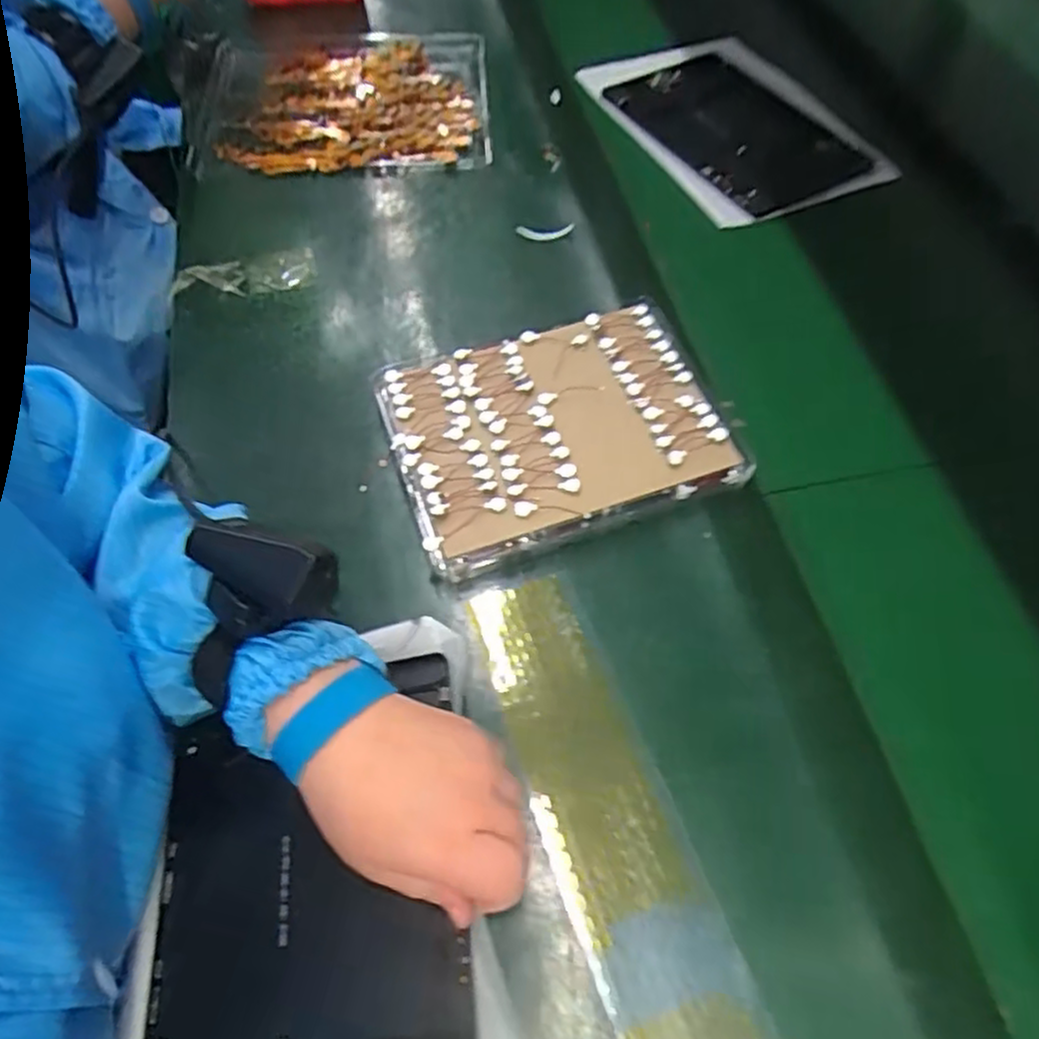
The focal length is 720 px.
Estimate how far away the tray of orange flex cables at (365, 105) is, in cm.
72.7
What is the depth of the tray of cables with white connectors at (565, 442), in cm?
49.7
